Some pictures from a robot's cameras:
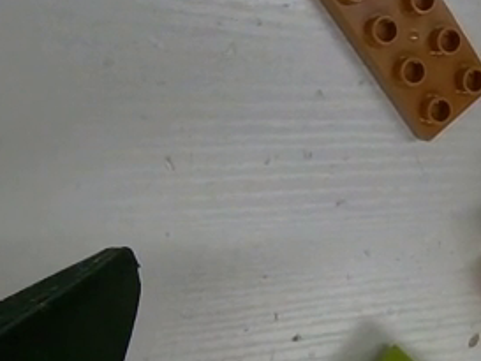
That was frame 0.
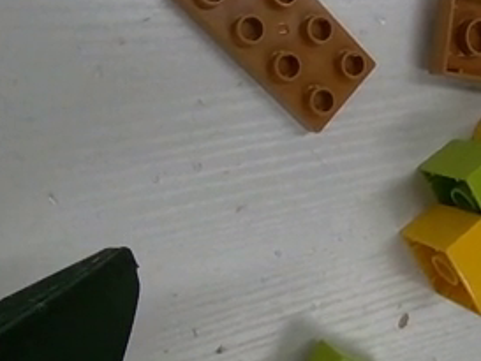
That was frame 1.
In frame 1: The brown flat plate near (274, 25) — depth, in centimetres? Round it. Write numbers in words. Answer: Twenty-two centimetres
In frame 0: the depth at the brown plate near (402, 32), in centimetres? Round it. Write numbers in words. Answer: Twenty-one centimetres
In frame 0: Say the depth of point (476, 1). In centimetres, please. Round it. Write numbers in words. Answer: Twenty-three centimetres
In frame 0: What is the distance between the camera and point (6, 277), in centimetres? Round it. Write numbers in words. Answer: Twenty-one centimetres
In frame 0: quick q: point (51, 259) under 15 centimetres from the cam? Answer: Nope
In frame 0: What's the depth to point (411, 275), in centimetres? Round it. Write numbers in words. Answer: Twenty-four centimetres
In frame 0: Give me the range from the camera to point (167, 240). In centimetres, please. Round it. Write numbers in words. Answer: Twenty-two centimetres
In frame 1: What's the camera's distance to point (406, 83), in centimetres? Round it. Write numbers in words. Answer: Twenty-four centimetres
